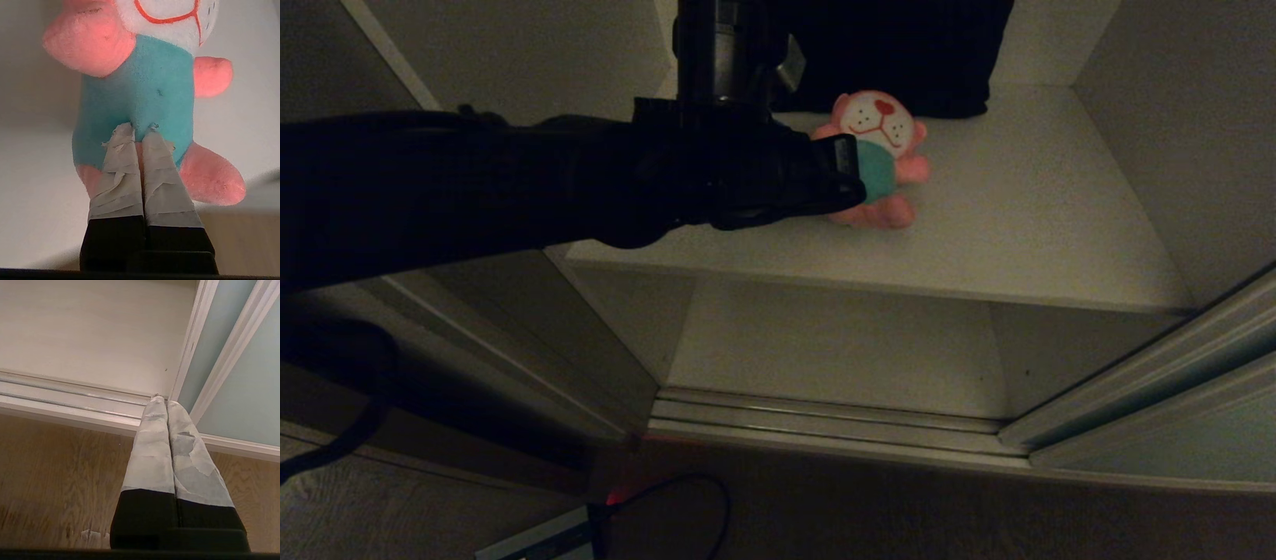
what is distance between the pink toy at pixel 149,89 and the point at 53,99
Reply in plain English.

I'd say 114 mm.

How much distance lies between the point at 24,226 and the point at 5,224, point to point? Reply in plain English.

Looks like 14 mm.

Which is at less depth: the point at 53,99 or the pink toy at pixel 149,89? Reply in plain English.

Should be the pink toy at pixel 149,89.

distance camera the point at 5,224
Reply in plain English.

Roughly 178 mm.

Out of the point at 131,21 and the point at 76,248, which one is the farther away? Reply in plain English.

The more distant is the point at 76,248.

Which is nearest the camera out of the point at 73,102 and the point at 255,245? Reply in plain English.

Closer: the point at 73,102

